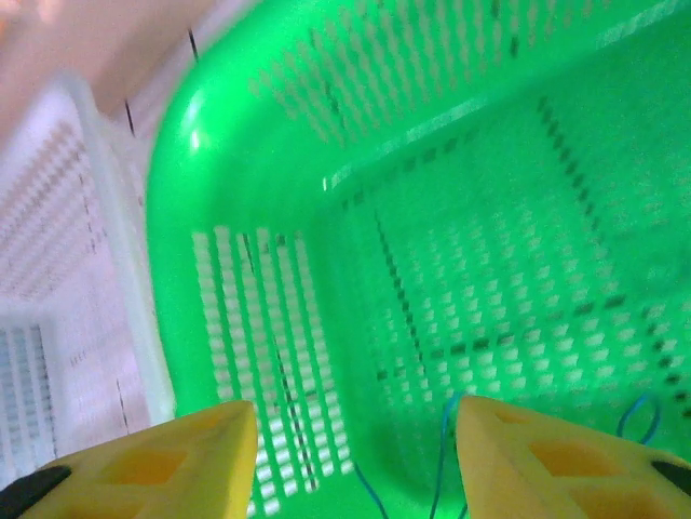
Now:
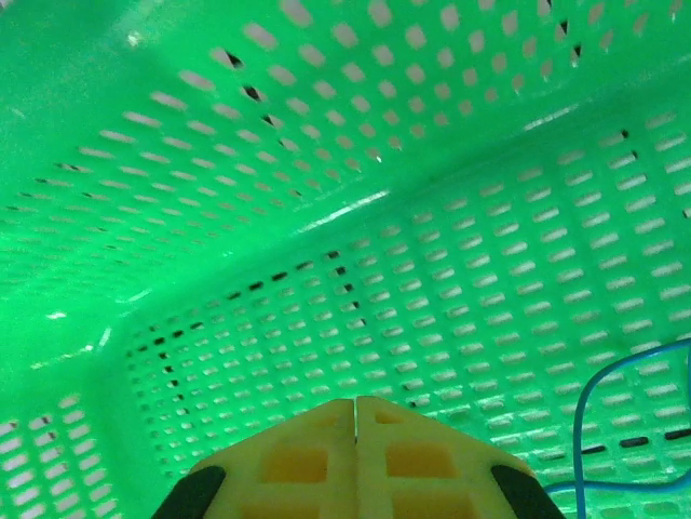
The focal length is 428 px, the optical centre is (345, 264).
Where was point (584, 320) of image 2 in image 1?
out of view
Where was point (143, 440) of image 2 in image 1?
[346, 274]
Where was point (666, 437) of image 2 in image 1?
out of view
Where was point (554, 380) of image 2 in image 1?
out of view
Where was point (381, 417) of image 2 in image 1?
on the gripper
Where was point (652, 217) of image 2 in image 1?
out of view
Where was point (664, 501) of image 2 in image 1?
out of view
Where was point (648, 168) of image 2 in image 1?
out of view
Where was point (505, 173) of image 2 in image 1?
out of view
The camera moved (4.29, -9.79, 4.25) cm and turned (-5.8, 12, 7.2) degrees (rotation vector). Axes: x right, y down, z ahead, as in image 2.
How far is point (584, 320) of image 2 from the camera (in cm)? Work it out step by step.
Same point in image 1: out of view, so can't triangulate
Depth by eye ~ 12.4 cm
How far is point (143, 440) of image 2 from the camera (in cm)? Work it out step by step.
Same point in image 1: (346, 274)
Lens distortion: small
Without the rotation = (346, 274) rotated by (5.8, -12, -7.2) degrees = (254, 236)
Parallax in y = 236 - 440 = -204 px
Pixels from centre = 236 - 264 = -28 px
Depth = (focal length * move down - pixels from centre * move ahead) / parallax = (428 * (-9.79) - (-28) * 4.25) / (-204) = (-4190.12 - (-119)) / (-204) = -4071.12 / (-204) = 20.0 cm
